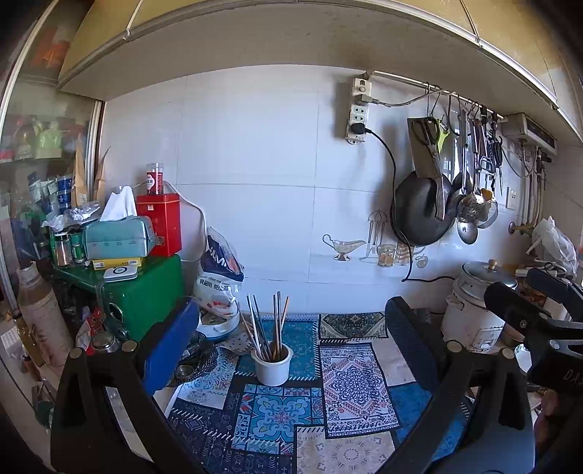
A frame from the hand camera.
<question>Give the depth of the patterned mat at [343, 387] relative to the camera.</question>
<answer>47.1cm</answer>
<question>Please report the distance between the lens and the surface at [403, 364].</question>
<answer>52.9cm</answer>
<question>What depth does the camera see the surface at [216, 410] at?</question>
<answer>37.4cm</answer>
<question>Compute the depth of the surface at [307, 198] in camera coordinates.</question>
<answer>64.4cm</answer>
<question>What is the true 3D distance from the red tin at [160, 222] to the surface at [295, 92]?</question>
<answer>56.1cm</answer>
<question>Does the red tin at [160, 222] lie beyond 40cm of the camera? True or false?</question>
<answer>True</answer>
